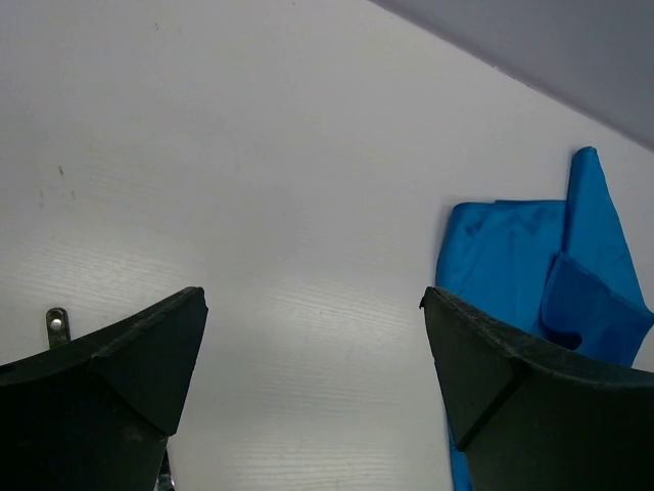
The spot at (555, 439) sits 6.6 centimeters from the camera.
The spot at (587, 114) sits 58.3 centimeters from the camera.
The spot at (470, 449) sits 10.5 centimeters from the camera.
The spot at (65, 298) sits 29.8 centimeters from the camera.
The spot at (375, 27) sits 45.0 centimeters from the camera.
